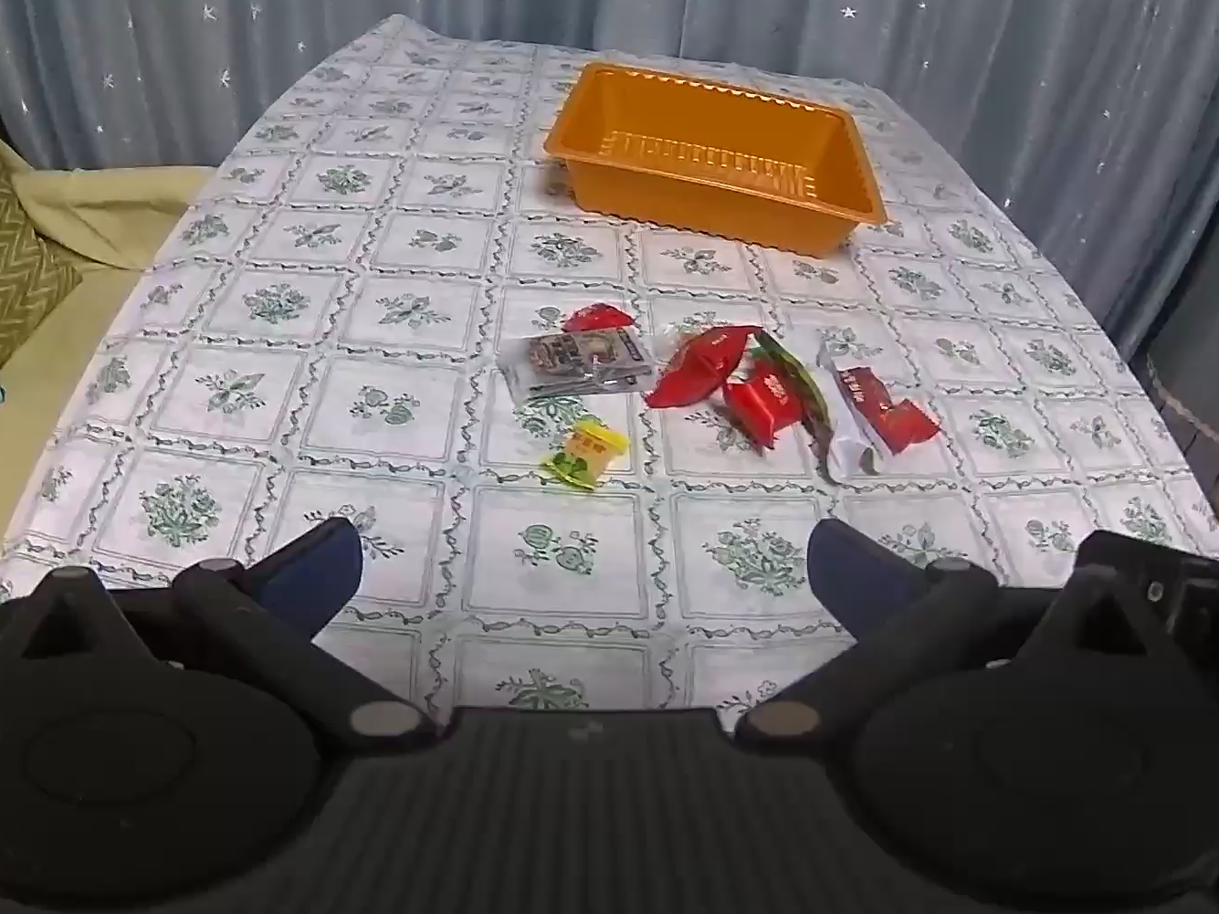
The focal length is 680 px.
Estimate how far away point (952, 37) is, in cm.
94.7
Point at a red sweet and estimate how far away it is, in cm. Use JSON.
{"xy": [696, 372], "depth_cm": 38.5}
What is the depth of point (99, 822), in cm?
3.6
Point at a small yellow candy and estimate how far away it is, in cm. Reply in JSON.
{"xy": [594, 446], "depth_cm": 36.2}
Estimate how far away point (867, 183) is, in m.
0.522
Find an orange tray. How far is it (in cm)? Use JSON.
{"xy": [793, 166], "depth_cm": 65.5}
